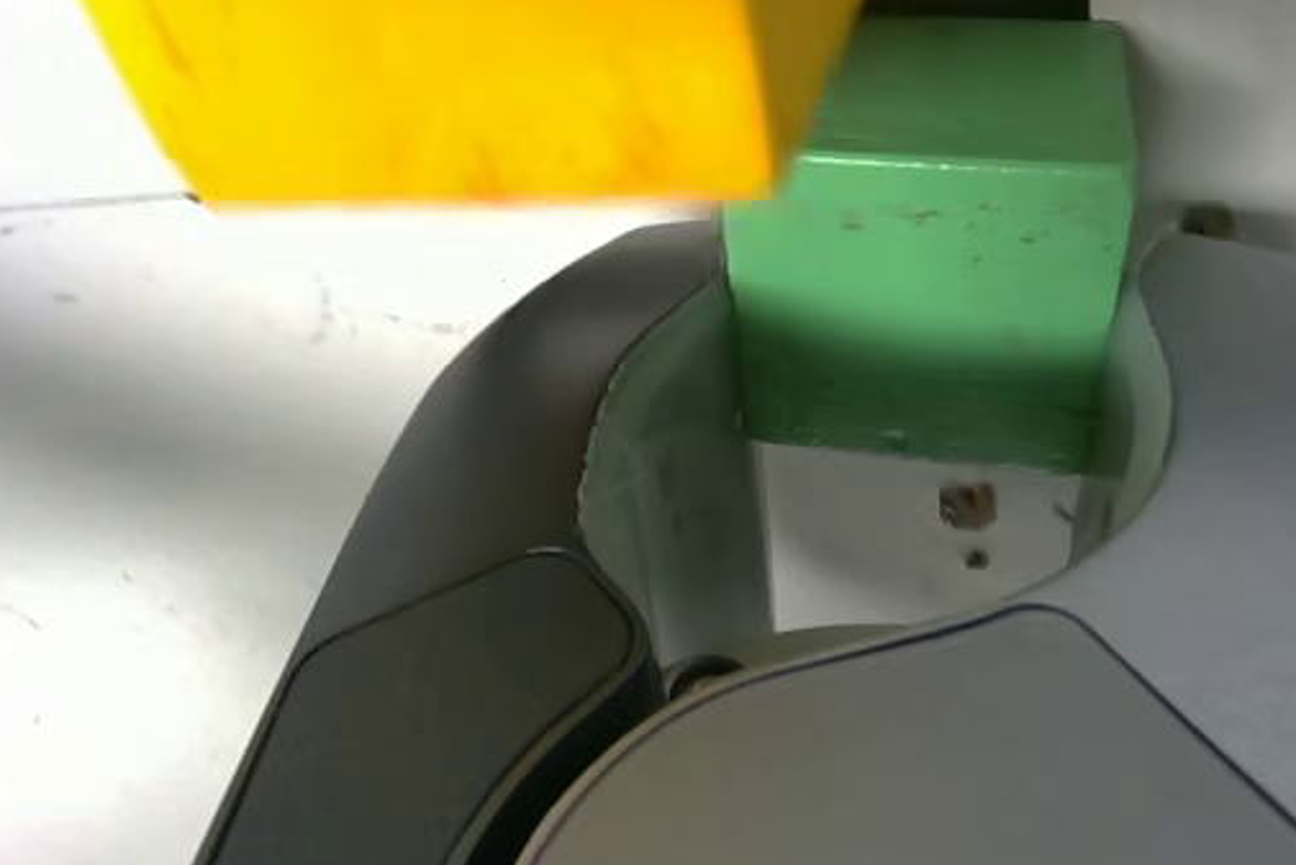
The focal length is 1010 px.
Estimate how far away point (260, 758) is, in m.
0.064
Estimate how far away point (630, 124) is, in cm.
5.7
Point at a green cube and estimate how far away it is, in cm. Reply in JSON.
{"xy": [925, 283], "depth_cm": 9.9}
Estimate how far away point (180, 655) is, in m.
0.291
